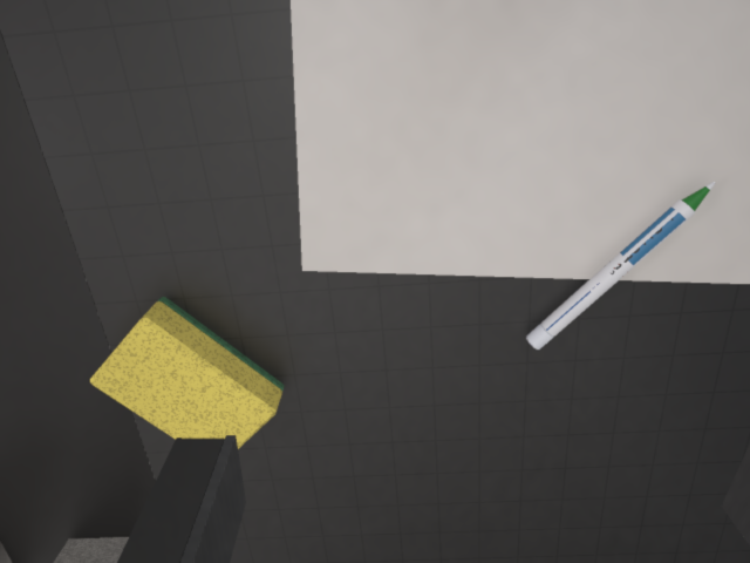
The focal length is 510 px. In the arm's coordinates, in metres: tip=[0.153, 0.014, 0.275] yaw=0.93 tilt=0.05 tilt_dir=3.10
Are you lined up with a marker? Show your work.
Marker: at (618, 268)
Spot straight below the gripper: (426, 197)
Error right in the picture ≈ 0.118 m
Error up in the picture ≈ -0.038 m
Picture right, in the arm's axes = (cos(yaw), sin(yaw)) = (cos(0.93), sin(0.93)) = (0.598, 0.802)
Picture up, in the arm's axes = (-sin(yaw), cos(yaw)) = (-0.802, 0.598)
Move = error right × picture right + error up × picture up = 0.118 × (0.598, 0.802) + (-0.038) × (-0.802, 0.598) = (0.101, 0.072) m
New position = tip + move = (0.153, 0.014) + (0.101, 0.072) = (0.254, 0.086) m
Distance to move = √(0.101² + 0.072²) = 0.124 m
Lined up (within 0.02 m)? 0.124 ≥ 0.02, so no
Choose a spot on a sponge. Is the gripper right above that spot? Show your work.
Sponge: at (188, 378)
Spot straight below the gripper: (426, 197)
Error right in the picture ≈ -0.150 m
Error up in the picture ≈ -0.115 m
Picture right, in the arm's axes = (cos(yaw), sin(yaw)) = (cos(0.93), sin(0.93)) = (0.598, 0.802)
Picture up, in the arm's axes = (-sin(yaw), cos(yaw)) = (-0.802, 0.598)
Move = error right × picture right + error up × picture up = -0.150 × (0.598, 0.802) + (-0.115) × (-0.802, 0.598) = (0.003, -0.189) m
New position = tip + move = (0.153, 0.014) + (0.003, -0.189) = (0.156, -0.175) m
Distance to move = √(0.003² + (-0.189)²) = 0.189 m
Lined up (within 0.02 m)? 0.189 ≥ 0.02, so no
